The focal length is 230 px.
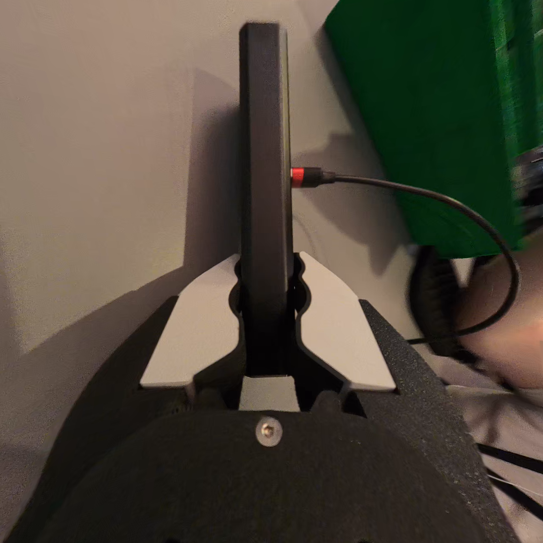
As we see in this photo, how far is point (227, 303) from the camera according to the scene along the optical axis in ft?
0.293

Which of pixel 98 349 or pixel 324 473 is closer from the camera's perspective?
pixel 324 473

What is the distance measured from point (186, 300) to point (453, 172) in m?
0.264

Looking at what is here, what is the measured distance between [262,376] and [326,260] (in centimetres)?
13.3

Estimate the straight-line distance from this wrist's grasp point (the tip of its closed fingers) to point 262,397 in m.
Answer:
0.105

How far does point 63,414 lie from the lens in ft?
0.339

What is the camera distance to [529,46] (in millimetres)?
260

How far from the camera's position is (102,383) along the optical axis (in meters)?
0.062

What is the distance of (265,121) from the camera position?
10.5cm

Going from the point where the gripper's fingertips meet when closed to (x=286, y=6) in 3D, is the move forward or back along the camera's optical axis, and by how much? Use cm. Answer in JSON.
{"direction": "forward", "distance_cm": 3.0}

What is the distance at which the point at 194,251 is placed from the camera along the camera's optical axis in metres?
0.138

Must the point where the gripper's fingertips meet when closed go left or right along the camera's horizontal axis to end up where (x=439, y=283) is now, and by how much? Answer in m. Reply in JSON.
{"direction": "right", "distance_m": 0.239}

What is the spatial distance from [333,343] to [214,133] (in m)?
0.142

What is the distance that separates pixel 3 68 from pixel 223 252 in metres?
0.118

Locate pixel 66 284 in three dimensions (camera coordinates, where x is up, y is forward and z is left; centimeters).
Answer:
(-0.6, 10.3, 9.3)

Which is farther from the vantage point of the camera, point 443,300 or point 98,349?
point 443,300

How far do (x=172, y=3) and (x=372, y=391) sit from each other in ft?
0.691

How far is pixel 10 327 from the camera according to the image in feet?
0.306

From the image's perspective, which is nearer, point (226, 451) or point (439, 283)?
point (226, 451)

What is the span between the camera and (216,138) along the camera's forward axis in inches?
5.69

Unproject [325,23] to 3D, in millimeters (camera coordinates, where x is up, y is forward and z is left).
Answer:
(214, 197, -47)

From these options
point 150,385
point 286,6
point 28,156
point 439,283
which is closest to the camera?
point 150,385

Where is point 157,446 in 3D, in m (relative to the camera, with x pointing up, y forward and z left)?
(-0.036, 0.047, 0.023)

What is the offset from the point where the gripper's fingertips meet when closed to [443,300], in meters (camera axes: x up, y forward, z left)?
(-0.051, 0.192, -0.255)

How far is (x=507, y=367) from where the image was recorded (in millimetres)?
343

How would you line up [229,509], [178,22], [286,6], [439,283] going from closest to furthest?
[229,509]
[178,22]
[286,6]
[439,283]

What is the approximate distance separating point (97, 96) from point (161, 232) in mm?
68
